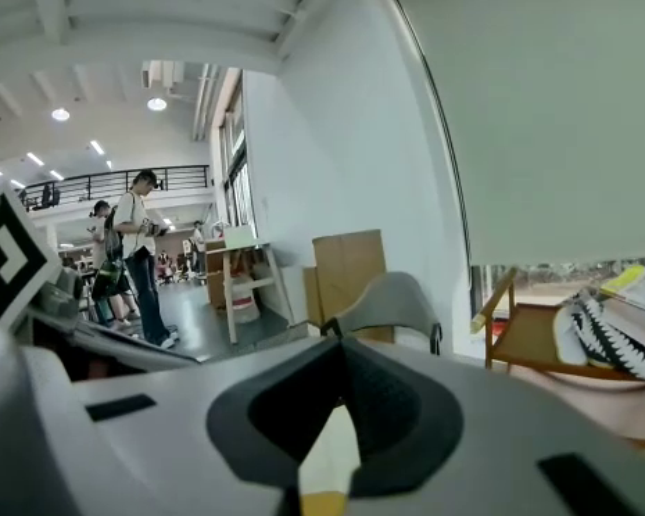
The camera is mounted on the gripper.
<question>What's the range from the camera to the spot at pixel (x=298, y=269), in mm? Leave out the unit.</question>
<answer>1795</answer>
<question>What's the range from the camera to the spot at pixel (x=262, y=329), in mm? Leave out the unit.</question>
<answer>1804</answer>
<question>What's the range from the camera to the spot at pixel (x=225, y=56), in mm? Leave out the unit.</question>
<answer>1202</answer>
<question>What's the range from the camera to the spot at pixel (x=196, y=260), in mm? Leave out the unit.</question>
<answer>5047</answer>
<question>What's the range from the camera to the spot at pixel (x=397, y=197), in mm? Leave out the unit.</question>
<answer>926</answer>
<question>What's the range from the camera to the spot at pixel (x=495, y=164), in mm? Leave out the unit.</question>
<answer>674</answer>
